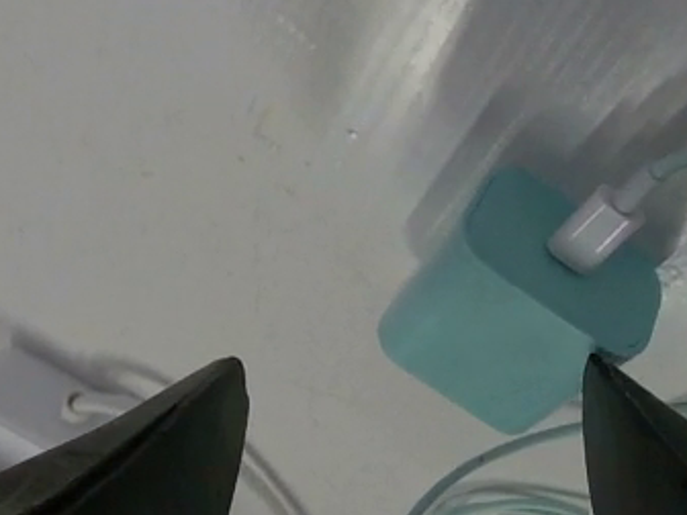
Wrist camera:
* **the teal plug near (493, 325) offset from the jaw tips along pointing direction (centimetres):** 0.8
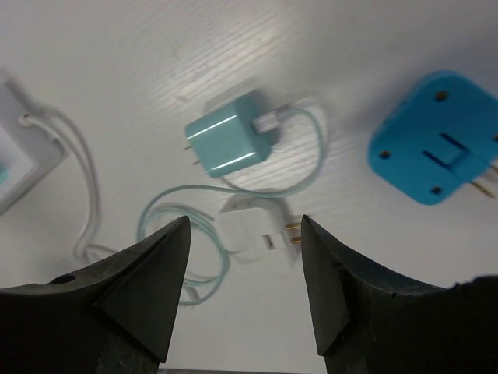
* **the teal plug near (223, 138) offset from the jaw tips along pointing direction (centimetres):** 6.2
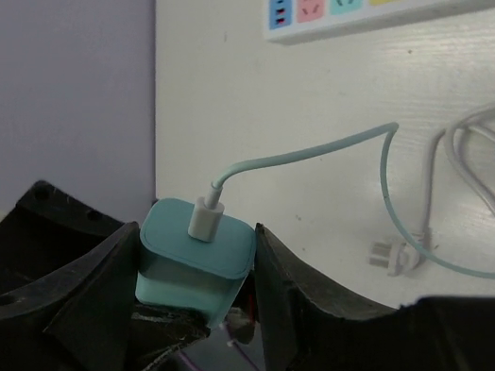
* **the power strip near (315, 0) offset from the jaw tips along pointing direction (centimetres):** 30.5
